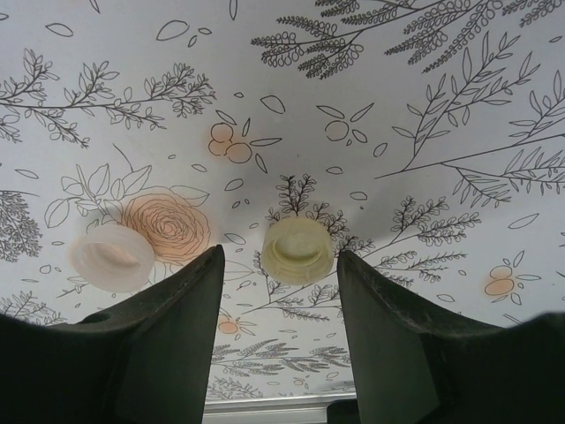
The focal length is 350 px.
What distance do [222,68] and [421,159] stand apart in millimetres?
78

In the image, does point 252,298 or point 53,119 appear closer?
point 53,119

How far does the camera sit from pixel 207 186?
0.14 meters

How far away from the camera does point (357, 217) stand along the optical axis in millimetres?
145

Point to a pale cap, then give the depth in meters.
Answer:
(113, 256), 0.153 meters

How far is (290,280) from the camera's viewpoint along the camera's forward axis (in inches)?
6.01

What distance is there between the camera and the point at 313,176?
5.31 inches

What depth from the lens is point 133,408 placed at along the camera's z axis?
67 mm

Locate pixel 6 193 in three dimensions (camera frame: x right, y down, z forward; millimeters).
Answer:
(-119, -7, 148)

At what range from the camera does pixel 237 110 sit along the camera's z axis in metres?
0.12

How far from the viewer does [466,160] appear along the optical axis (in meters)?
0.13

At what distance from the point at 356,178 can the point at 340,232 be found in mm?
27

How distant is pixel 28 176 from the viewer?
142 mm

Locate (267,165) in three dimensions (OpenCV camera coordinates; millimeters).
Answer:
(-7, -17, 133)

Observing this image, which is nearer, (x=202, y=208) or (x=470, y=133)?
(x=470, y=133)

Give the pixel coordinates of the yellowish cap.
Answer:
[298,250]

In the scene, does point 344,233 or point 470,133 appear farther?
point 344,233

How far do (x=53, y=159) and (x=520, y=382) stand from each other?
0.520ft
